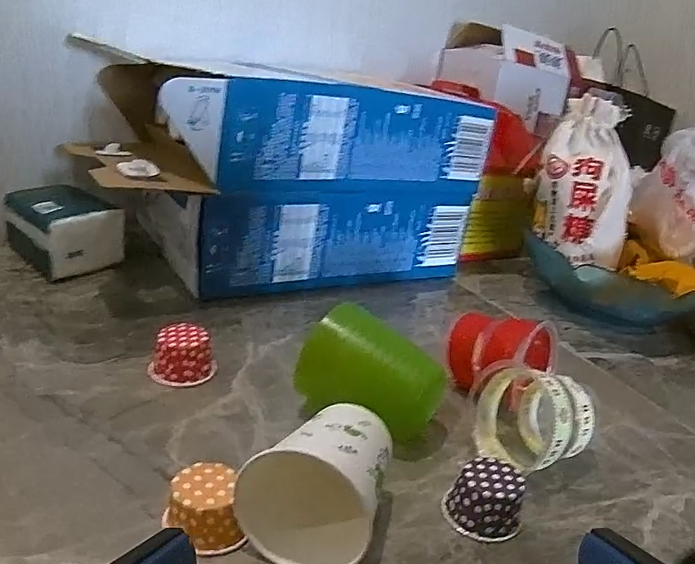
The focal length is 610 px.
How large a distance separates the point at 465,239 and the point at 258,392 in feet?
1.336

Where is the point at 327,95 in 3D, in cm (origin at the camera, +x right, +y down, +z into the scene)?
(-1.9, -16.9, 53.2)

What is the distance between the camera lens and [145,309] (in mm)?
539

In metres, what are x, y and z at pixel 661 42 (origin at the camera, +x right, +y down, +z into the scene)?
(0.572, -0.481, 0.984)

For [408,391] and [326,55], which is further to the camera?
[326,55]

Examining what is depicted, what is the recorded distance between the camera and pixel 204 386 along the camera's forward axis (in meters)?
0.435

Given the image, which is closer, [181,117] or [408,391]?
[408,391]

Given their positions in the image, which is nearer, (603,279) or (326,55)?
(603,279)

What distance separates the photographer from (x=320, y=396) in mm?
400

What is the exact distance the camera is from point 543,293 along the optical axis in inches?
28.20

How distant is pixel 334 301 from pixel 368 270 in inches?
2.47

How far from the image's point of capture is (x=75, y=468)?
0.332 metres

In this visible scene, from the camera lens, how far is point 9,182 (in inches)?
25.00

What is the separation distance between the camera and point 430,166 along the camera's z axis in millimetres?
633

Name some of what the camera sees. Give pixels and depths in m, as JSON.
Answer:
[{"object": "green plastic cup", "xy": [370, 372], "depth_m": 0.384}, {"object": "white paper cup", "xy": [317, 486], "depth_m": 0.271}, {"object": "purple dotted liner", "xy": [486, 499], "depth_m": 0.318}, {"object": "orange dotted paper liner", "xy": [204, 507], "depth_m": 0.283}, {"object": "counter", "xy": [2, 405], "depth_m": 0.378}]

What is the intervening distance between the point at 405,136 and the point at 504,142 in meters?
0.184

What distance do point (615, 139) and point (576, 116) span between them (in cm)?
5.1

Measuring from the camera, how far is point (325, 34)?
31.53 inches
